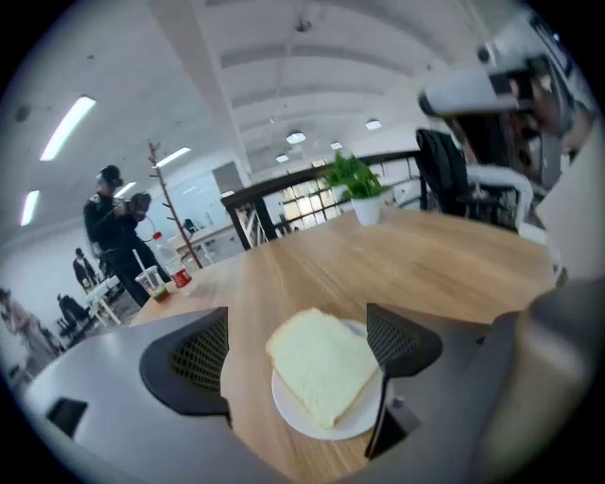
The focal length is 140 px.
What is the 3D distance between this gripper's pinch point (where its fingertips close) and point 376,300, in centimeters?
18.2

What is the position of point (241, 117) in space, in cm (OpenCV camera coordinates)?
(-197.4, -400.1, 362.5)

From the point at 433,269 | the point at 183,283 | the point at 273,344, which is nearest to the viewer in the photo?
the point at 273,344

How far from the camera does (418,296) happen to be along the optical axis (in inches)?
7.85

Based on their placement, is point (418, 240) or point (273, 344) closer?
point (273, 344)

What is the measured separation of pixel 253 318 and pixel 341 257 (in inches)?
10.48

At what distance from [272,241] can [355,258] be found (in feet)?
1.38

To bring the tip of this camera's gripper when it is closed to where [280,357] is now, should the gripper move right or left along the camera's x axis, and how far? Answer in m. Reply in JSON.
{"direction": "left", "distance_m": 0.040}

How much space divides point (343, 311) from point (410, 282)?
0.472 feet

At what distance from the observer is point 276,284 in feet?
1.20

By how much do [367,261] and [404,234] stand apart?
0.558ft

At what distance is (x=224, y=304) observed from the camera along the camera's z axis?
33.7 centimetres

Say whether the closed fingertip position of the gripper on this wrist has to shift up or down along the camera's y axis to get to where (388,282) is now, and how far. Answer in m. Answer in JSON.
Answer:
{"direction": "down", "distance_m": 0.032}

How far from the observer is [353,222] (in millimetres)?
584

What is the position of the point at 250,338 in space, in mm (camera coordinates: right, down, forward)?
(-97, 186, 228)

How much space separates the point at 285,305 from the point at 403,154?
4.109 ft

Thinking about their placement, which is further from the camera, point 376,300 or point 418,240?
point 418,240

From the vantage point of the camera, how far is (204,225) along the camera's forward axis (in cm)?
473.1

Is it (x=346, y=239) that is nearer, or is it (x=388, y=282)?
(x=388, y=282)

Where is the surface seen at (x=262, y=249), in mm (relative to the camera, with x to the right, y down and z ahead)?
(-176, 41, 620)

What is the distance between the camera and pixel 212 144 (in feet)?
13.05

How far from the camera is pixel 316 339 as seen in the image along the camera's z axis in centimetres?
19.2

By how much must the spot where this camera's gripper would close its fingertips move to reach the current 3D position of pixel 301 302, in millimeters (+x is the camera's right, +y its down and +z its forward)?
(-10, 77, 175)

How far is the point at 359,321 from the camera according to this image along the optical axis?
203mm

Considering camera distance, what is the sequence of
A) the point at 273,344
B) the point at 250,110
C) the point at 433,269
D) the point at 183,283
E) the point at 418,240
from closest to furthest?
the point at 273,344 → the point at 433,269 → the point at 418,240 → the point at 183,283 → the point at 250,110

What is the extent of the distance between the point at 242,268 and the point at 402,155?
1271 mm

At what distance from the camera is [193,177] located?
414.5cm
